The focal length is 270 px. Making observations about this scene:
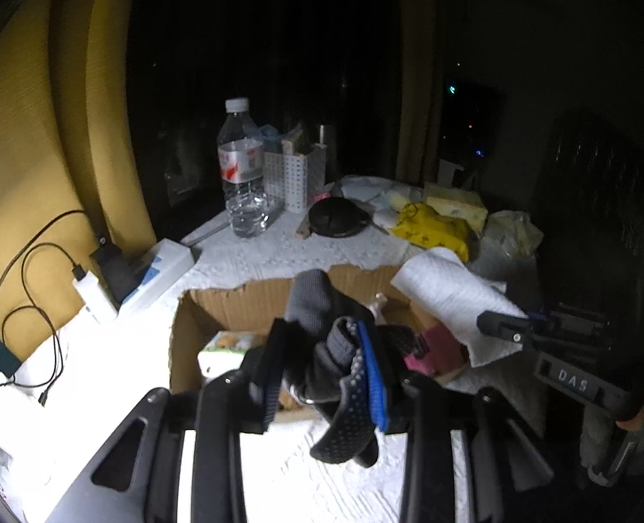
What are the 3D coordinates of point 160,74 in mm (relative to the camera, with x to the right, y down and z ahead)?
(-252, -293, 277)

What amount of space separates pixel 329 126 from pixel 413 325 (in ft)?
1.415

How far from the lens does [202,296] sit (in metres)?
0.242

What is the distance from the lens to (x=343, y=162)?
60.0 centimetres

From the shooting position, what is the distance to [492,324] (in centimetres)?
16.0

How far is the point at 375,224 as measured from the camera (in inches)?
18.60

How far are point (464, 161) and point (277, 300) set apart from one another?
1180 mm

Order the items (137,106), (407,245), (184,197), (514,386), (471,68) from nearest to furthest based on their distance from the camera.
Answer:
1. (514,386)
2. (137,106)
3. (407,245)
4. (184,197)
5. (471,68)

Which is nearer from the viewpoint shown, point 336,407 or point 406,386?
point 406,386

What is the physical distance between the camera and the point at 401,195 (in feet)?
1.588

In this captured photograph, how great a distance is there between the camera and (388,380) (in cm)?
7.8

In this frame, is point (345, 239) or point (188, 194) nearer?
point (345, 239)

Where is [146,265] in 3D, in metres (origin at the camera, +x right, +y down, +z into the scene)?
(-0.252, 0.005, 0.320)

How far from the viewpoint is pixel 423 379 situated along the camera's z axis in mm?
77

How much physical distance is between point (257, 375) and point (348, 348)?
0.041 m

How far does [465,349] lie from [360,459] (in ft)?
0.522

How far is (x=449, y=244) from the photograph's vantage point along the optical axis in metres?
0.386

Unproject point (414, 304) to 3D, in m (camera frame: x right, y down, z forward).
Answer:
(0.112, 0.052, 0.305)

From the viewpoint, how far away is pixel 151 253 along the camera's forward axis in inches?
13.43

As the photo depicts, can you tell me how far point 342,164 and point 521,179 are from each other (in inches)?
72.49

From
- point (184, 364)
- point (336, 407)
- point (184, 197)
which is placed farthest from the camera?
point (184, 197)

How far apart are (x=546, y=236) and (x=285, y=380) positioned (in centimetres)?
204.2

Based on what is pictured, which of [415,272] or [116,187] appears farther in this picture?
[116,187]
